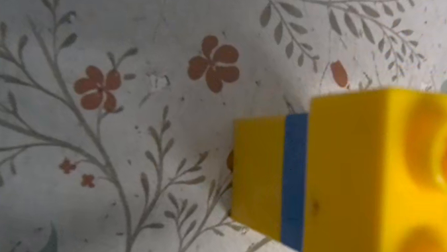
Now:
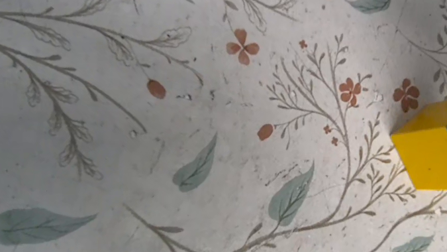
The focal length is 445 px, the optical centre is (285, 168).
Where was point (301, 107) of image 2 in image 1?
[0, 143]
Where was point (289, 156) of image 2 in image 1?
[0, 233]
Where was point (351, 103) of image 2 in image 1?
[108, 108]
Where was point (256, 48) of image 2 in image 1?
out of view
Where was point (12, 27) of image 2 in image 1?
out of view
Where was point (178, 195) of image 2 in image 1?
out of view
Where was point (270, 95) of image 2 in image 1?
out of view
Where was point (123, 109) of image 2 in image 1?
out of view
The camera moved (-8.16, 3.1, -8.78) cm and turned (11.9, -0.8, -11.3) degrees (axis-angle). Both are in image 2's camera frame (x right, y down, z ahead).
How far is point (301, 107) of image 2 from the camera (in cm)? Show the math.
In image 1: (0, 143)
Lens distortion: small
Without the rotation = (0, 143) rotated by (-11.9, 0.8, 11.3) degrees = (11, 181)
Shift in x = 11 - 301 = -290 px
Pixels from centre = 11 - 285 = -274 px
Depth = (focal length · move right - pixels from centre · move ahead) / shift = (445 · (-8.16) - (-274) · (-8.78)) / (-290) = (-3631.2 - 2405.72) / (-290) = -6036.92 / (-290) = 20.8 cm
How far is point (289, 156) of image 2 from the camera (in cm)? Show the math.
In image 1: (0, 233)
Lens distortion: small
Without the rotation = (0, 233) rotated by (-11.9, 0.8, 11.3) degrees = (-19, 270)
Shift in x = -19 - 289 = -308 px
Pixels from centre = -19 - 285 = -304 px
Depth = (focal length · move right - pixels from centre · move ahead) / shift = (445 · (-8.16) - (-304) · (-8.78)) / (-308) = (-3631.2 - 2669.12) / (-308) = -6300.32 / (-308) = 20.5 cm
